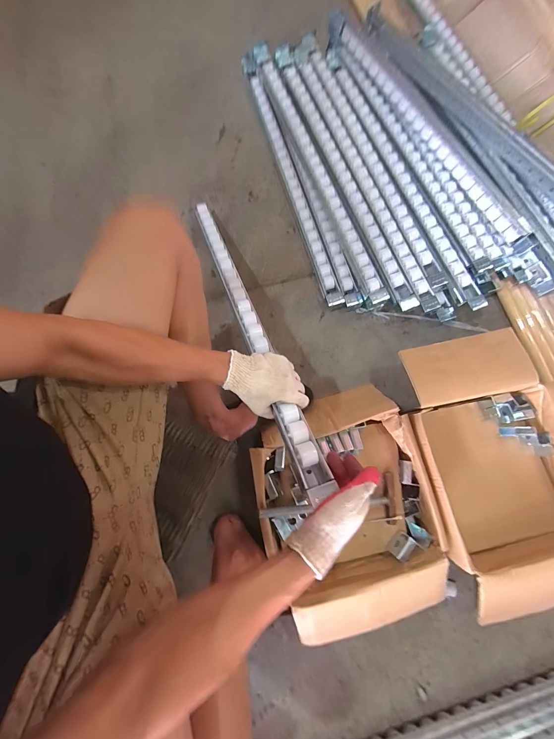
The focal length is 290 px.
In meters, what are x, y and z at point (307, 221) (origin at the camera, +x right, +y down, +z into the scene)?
(0.085, -0.415, 0.813)

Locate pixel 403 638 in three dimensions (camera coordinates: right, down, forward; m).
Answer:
(0.271, 0.576, 0.623)

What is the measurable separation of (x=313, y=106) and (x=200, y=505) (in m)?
1.076

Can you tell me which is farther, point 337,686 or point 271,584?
point 337,686

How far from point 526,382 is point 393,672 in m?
0.674

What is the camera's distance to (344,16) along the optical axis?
897mm

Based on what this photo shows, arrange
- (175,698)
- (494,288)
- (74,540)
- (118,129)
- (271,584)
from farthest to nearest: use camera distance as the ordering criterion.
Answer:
(118,129) > (494,288) > (74,540) > (271,584) > (175,698)

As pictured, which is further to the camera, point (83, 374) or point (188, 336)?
point (188, 336)

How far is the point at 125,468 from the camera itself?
16.28 inches

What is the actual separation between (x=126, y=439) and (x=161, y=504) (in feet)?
0.484

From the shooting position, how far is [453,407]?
687 mm

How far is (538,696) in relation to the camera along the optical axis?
584 millimetres

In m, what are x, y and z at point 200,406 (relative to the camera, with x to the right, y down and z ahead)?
(-0.154, 0.075, 0.583)

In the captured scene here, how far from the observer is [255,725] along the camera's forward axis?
0.587m

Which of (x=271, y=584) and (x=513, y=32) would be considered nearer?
(x=271, y=584)

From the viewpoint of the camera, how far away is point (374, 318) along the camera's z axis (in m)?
0.790

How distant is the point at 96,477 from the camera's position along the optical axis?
385 mm

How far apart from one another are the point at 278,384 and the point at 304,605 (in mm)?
411

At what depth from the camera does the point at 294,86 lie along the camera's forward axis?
2.867 ft

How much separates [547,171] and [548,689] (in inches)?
46.79

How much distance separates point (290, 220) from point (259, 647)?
1.050 metres

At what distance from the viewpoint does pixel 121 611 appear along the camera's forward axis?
0.361 metres

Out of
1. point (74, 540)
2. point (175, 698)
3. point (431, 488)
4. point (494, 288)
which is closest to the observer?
point (175, 698)
